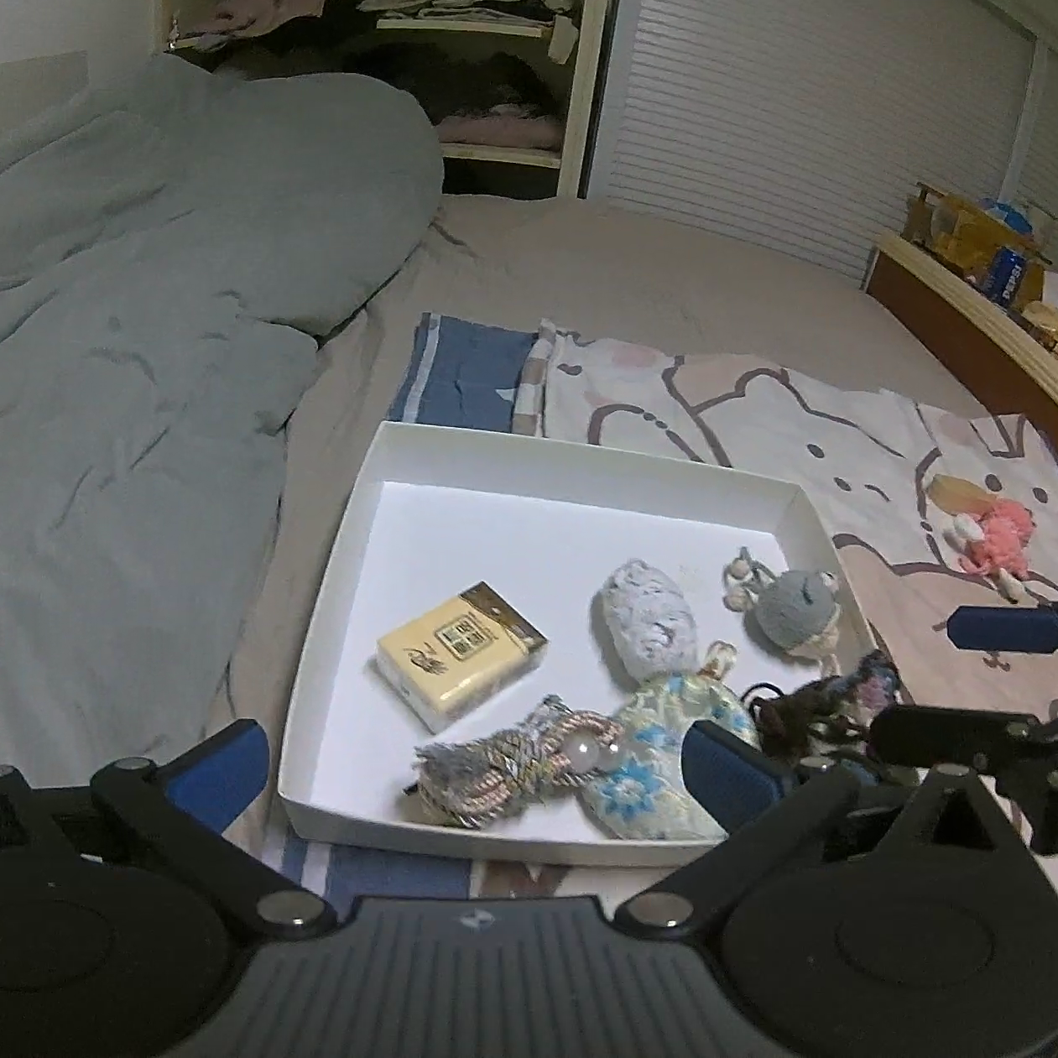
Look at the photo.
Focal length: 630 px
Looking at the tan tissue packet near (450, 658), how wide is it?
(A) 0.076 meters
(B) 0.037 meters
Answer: (A)
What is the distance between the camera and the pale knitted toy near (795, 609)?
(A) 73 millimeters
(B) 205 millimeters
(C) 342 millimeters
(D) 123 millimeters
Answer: (C)
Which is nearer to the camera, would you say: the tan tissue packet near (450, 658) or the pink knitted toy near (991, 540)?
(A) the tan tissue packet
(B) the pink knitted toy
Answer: (A)
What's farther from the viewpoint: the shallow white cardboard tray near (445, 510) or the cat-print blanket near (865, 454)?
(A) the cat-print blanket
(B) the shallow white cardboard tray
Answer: (A)
